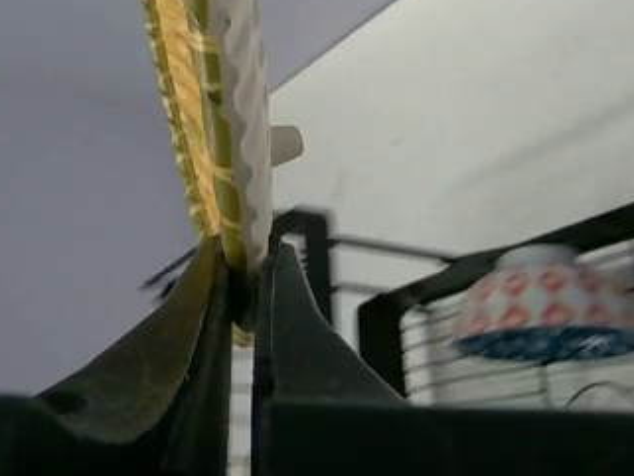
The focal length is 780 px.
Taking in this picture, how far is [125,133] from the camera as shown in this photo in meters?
1.04

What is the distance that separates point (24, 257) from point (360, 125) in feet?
1.45

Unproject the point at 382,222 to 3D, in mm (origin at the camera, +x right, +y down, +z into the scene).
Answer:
(63, -17, 763)

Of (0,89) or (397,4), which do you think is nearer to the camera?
(397,4)

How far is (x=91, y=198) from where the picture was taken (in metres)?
0.99

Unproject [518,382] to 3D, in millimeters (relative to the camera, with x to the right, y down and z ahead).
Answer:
(147, 104, 589)

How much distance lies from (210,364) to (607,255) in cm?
47.1

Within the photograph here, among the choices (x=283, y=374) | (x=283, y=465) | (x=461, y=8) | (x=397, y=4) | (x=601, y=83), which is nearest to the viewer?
(x=283, y=465)

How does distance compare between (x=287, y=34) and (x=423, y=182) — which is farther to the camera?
(x=287, y=34)

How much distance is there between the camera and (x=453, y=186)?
2.241 ft

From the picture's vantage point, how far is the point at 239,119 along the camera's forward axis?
109mm

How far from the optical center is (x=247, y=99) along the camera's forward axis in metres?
0.11

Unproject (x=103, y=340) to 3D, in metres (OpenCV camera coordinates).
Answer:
(-0.264, 0.125, 0.963)

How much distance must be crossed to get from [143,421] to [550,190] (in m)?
0.56

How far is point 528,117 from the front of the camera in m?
0.62

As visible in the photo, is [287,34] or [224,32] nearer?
[224,32]

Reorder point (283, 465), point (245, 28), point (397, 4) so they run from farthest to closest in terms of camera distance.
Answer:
point (397, 4) > point (245, 28) > point (283, 465)

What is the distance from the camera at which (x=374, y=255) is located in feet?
2.53

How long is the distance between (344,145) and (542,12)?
280 mm

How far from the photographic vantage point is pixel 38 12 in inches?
31.88

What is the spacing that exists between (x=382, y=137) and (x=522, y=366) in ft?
0.94

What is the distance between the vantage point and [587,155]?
56.4 cm

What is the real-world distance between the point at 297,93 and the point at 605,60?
0.45 metres
